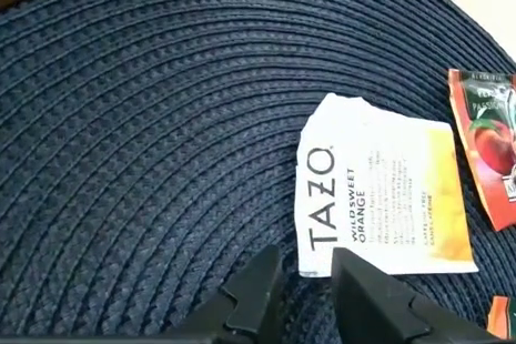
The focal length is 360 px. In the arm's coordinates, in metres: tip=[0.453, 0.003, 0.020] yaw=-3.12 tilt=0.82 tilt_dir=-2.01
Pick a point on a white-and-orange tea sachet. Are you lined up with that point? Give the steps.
White-and-orange tea sachet: at (384, 200)
Going straight down, the gripper lands at: (308, 267)
Error right in the image ~ 0.030 m
Error up in the image ~ 0.024 m
Image right, in the arm's axes = (cos(yaw), sin(yaw)) = (cos(-3.12), sin(-3.12)) = (-1.000, -0.022)
Image up, in the arm's axes = (-sin(yaw), cos(yaw)) = (0.022, -1.000)
Move = error right * image right + error up * image up = 0.030 * (-1.000, -0.022) + 0.024 * (0.022, -1.000) = (-0.029, -0.025) m
Goal = tip + move = (0.453, 0.003) + (-0.029, -0.025) = (0.424, -0.022) m
Distance to move = sqrt((-0.029)**2 + (-0.025)**2) = 0.038 m
Lined up (within 0.02 m)? 0.038 >= 0.02, so no
